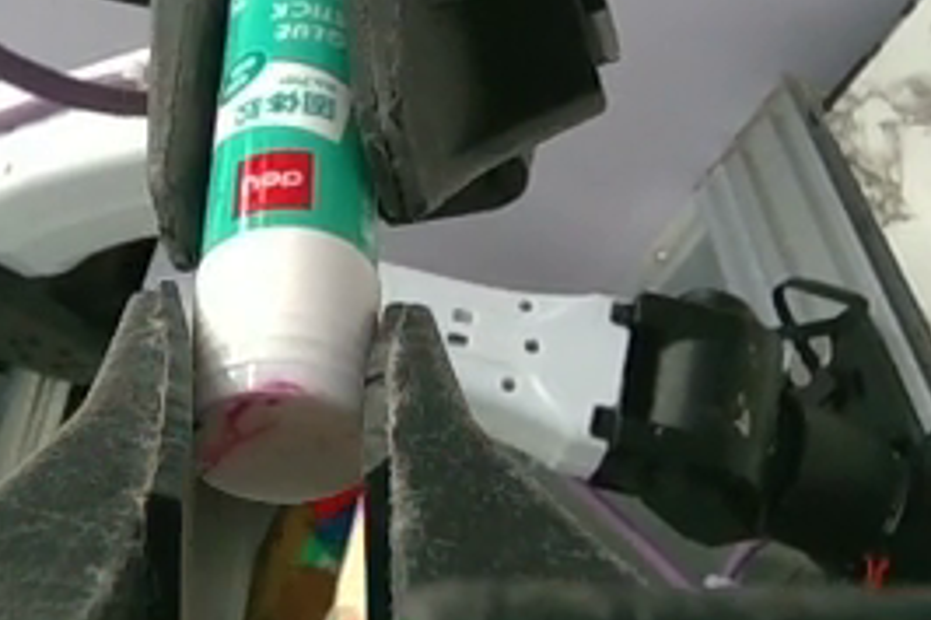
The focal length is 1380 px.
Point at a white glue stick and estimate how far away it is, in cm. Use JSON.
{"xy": [292, 271], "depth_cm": 13.6}
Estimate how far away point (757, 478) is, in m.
0.528
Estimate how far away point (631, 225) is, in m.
0.878
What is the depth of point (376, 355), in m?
0.132
